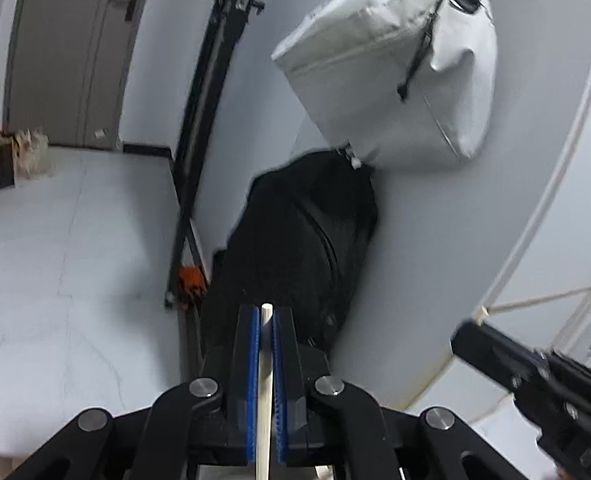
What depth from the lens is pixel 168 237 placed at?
57.66 inches

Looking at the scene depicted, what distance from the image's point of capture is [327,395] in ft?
0.24

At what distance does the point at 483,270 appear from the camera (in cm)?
35.4

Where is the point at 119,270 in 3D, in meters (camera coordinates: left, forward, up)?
(0.632, 1.171, -0.115)

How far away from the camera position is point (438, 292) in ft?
1.34

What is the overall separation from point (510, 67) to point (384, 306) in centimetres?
35.6

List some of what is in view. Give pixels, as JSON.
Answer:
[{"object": "pale chopstick", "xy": [263, 443]}]

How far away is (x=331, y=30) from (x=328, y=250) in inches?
9.68

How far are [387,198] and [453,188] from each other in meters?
0.12

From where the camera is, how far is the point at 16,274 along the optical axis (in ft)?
3.05

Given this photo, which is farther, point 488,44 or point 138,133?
point 138,133

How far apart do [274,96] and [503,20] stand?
0.66 metres

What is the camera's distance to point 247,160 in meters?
1.01

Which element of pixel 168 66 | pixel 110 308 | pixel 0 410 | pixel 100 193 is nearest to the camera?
pixel 0 410

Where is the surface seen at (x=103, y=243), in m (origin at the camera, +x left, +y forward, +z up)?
(0.759, 1.262, -0.018)

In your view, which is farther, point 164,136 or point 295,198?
point 164,136

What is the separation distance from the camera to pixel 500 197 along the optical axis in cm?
33.7

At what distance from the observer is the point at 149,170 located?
2.00 metres
